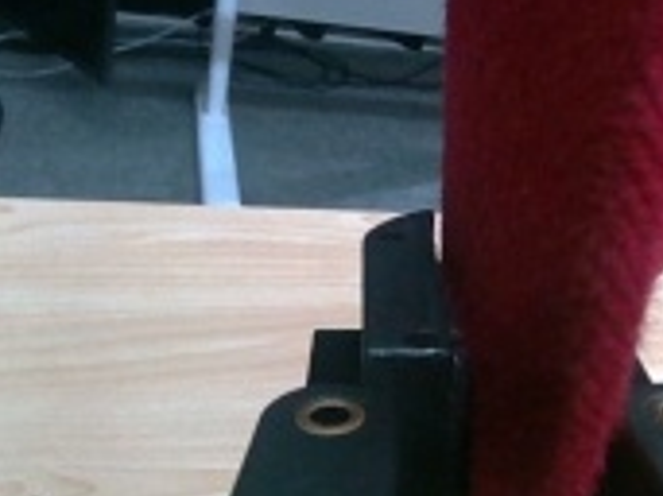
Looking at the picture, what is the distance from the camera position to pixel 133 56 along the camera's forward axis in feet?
6.36

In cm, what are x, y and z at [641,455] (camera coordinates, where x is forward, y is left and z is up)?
(7.0, -2.7, -1.8)

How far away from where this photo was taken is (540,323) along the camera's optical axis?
0.07 metres

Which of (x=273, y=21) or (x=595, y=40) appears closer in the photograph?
(x=595, y=40)

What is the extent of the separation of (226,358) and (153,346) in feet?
0.11

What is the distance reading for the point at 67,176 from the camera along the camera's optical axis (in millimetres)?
1509

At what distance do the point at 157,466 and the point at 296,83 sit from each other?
1693 mm

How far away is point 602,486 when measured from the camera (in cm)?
7.8

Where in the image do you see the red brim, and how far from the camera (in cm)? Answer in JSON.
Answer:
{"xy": [606, 180], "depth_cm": 6.4}

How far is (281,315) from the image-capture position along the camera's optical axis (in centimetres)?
42.2

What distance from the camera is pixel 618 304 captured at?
0.07 m

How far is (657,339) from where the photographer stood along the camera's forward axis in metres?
0.47

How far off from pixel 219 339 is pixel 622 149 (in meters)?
0.35

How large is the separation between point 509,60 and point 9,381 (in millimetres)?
335

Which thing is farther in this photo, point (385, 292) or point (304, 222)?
point (304, 222)

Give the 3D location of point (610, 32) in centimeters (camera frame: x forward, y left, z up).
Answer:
(6.0, -2.0, 1.6)

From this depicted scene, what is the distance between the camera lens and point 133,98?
1.77m

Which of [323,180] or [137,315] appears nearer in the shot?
[137,315]
